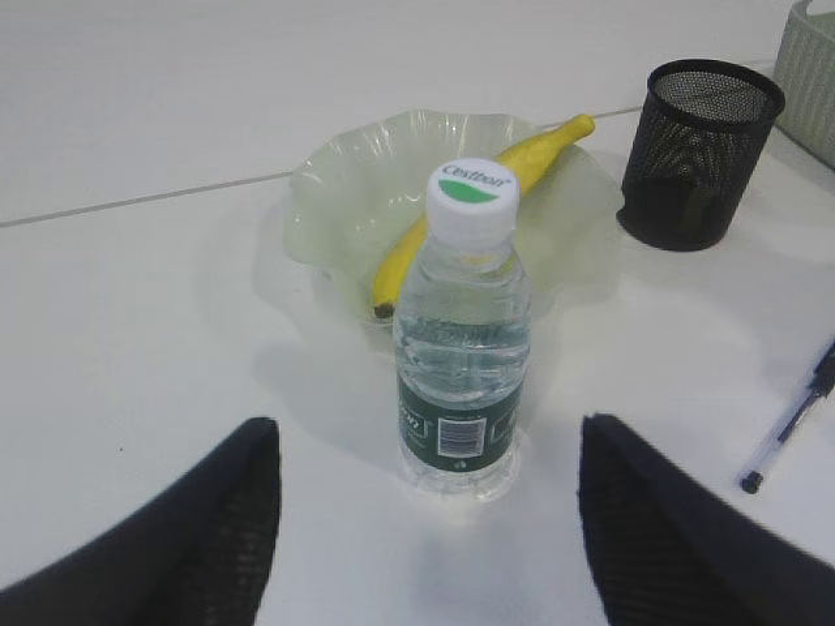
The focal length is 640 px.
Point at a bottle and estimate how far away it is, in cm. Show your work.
Pixel: (462, 316)
Opposite edges: (394, 325), (528, 331)
Apparent span = √((528 - 394)² + (331 - 325)²) = 134 px
Real span ≈ 5.5 cm
Distance from the camera = focal length × real span / apparent span = 640 × 5.5 / 134 = 26.3 cm
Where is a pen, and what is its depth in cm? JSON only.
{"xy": [822, 384], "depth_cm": 36.9}
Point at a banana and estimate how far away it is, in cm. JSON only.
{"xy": [529, 157], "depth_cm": 43.7}
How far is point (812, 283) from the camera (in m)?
0.433
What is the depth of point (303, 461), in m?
0.342
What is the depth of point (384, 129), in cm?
47.1
